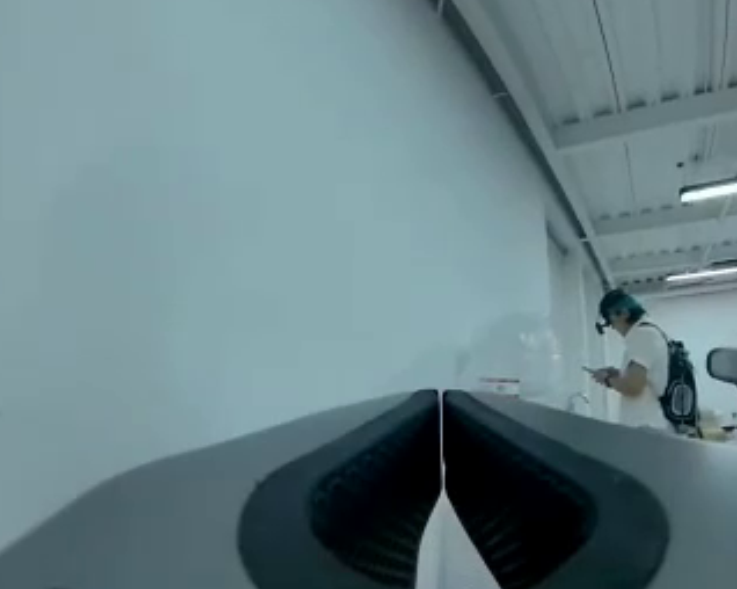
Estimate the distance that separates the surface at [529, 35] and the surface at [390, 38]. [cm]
Somewhere around 90.1 centimetres.

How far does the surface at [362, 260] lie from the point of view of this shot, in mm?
Looks like 806 millimetres.

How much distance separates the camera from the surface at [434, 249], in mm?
Estimated at 1039 millimetres.

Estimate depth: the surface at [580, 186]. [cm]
I'd say 242.9 centimetres.

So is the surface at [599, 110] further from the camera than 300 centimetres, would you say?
No.

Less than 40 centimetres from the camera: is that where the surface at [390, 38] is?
No.

